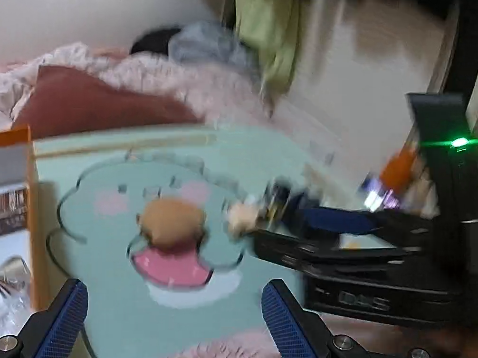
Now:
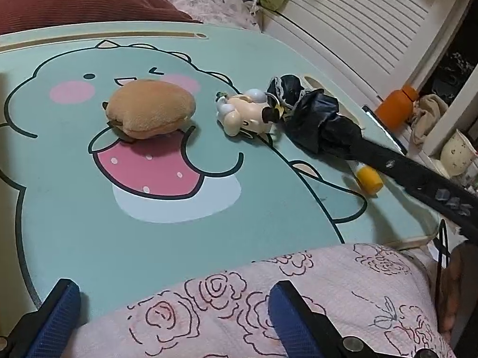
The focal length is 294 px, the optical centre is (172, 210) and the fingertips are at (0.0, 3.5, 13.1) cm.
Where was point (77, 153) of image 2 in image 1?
[118, 256]
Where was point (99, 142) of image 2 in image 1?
[135, 247]
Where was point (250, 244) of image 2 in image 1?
[246, 322]
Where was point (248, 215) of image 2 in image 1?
[246, 299]
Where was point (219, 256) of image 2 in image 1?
[223, 330]
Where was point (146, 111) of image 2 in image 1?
[169, 226]
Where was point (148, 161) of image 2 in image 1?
[172, 260]
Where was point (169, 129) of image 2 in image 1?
[186, 237]
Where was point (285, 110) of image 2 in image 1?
[277, 209]
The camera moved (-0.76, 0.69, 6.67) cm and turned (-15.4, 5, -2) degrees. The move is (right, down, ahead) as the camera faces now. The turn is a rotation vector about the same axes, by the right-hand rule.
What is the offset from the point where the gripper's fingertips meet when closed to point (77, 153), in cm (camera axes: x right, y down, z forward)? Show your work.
Match in image 1: (118, 256)
Lens distortion: too large to triangulate
Estimated depth ≈ 17.2 cm
Right of the camera ≈ -5.8 cm
Down from the camera ≈ -3.5 cm
Offset = (right, down, depth) − fingertips = (-5.8, -3.5, 17.2) − (0.0, 3.5, 13.1) = (-5.8, -7.0, 4.1) cm
Between the fingers? no
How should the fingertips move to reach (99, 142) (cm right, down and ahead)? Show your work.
Match in image 1: (135, 247)
Lens distortion: too large to triangulate
Estimated depth ≈ 18.0 cm
Right of the camera ≈ -4.6 cm
Down from the camera ≈ -4.3 cm
Offset = (right, down, depth) − fingertips = (-4.6, -4.3, 18.0) − (0.0, 3.5, 13.1) = (-4.6, -7.8, 4.9) cm
Between the fingers? no
